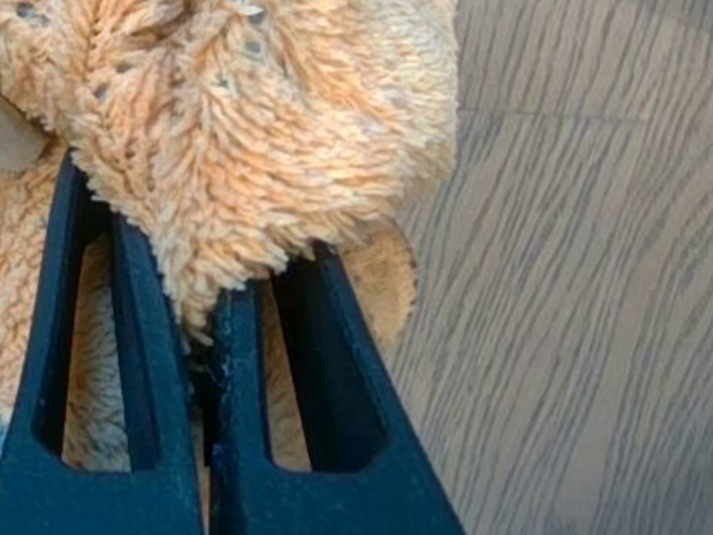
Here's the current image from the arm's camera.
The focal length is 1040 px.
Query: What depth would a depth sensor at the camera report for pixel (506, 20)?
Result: 0.426m.
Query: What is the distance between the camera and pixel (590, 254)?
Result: 0.489m.
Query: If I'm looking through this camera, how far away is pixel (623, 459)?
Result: 0.551m.
